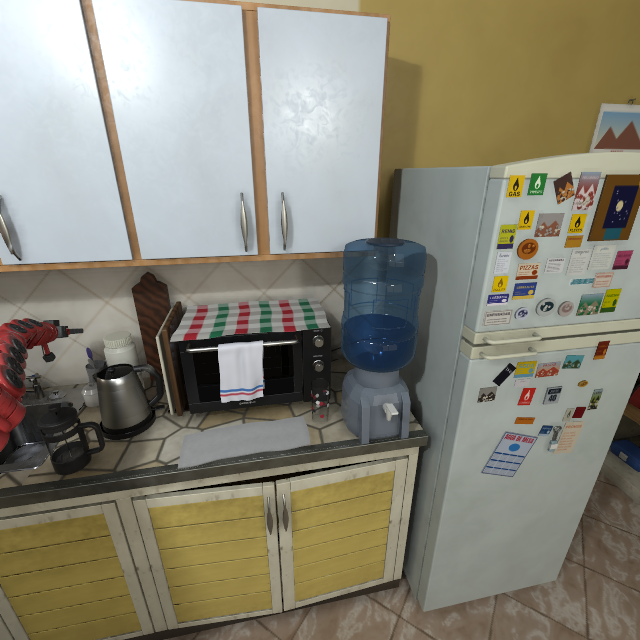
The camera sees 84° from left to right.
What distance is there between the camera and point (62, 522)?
1.116 metres

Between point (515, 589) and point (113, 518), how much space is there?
5.483ft

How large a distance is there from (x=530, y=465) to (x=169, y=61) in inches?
66.52

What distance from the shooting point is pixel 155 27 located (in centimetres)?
91.0

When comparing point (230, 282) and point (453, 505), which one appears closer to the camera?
point (453, 505)

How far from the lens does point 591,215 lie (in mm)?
912

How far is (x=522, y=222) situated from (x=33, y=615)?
6.603 feet

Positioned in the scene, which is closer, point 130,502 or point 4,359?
point 4,359

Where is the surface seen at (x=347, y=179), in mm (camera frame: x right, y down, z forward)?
(89, -456, 1145)

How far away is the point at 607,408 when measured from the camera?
3.979ft

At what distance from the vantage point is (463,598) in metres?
1.495

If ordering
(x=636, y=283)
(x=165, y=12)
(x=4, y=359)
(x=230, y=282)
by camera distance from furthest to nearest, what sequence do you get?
(x=230, y=282) > (x=636, y=283) > (x=165, y=12) > (x=4, y=359)

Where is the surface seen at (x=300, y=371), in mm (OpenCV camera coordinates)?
(-74, 195, 1334)

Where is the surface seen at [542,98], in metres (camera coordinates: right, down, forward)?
(0.934, -0.930, 1.483)

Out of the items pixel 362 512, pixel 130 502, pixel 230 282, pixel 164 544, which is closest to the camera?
pixel 130 502

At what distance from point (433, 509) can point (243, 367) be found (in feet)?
2.881

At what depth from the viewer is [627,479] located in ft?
6.881

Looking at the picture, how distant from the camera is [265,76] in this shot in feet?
3.269

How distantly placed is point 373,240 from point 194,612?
157.4 cm

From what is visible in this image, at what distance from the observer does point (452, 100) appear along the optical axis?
1.417 m

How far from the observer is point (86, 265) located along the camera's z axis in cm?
110.8

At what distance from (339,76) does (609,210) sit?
821 millimetres

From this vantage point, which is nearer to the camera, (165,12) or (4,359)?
(4,359)
